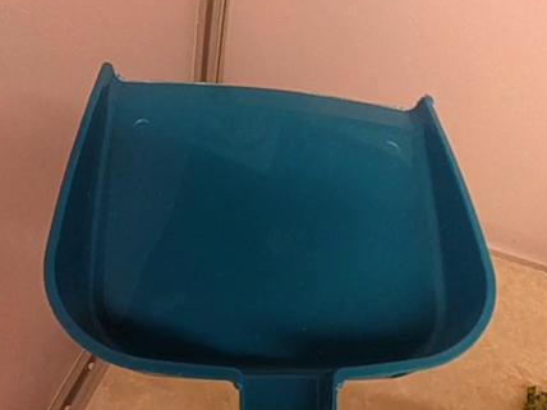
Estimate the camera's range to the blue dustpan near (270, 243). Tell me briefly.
5.0 in, roughly.
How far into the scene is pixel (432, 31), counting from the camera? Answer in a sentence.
That's 19.4 in.
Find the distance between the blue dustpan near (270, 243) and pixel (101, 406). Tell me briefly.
About 13.3 in, straight-line.
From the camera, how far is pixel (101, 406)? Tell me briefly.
Around 14.5 in.
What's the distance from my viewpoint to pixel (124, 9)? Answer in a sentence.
I'd say 14.4 in.
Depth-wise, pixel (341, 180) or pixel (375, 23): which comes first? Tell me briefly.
Looks like pixel (341, 180).
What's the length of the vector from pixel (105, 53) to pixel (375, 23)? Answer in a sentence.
It's about 12.5 in.
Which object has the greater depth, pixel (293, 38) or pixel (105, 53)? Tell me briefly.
Pixel (293, 38), by depth.
